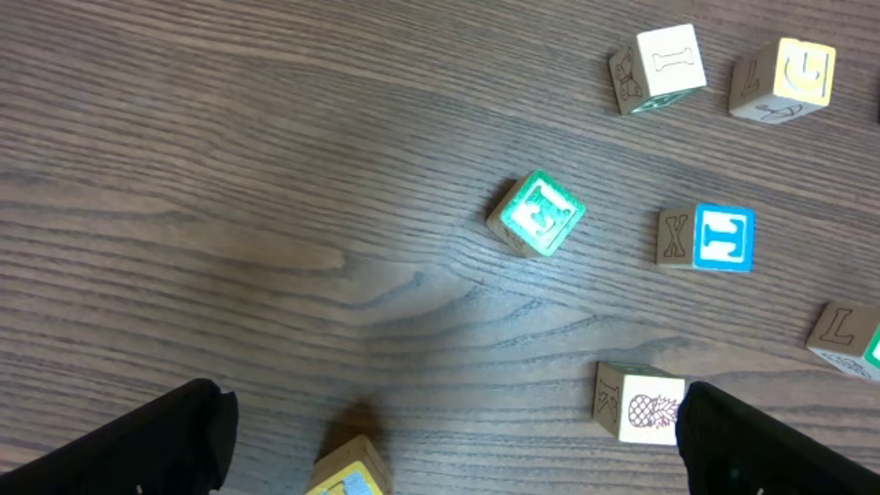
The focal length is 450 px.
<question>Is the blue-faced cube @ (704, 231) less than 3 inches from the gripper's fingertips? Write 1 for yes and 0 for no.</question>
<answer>0</answer>
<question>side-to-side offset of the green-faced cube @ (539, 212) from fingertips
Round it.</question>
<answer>Right by 2 inches.</answer>
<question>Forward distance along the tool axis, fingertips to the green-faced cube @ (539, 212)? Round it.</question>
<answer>Around 5 inches.</answer>
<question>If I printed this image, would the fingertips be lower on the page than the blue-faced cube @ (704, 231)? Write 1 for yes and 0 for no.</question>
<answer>1.</answer>
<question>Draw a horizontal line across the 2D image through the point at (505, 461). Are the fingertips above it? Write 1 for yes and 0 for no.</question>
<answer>1.</answer>
